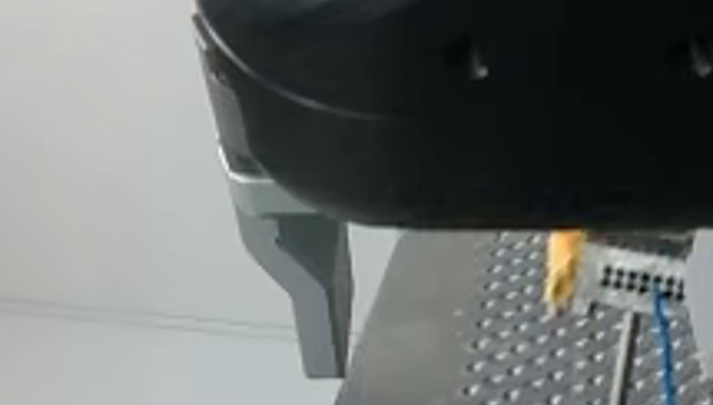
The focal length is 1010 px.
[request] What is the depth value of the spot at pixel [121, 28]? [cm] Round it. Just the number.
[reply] 154
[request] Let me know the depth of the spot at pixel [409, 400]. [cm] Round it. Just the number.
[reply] 48
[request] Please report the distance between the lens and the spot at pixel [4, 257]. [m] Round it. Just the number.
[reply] 1.79
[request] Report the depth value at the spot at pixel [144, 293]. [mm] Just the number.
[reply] 1771
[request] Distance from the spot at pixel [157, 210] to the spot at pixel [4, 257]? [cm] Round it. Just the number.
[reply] 31
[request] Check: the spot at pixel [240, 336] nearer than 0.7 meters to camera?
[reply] nope
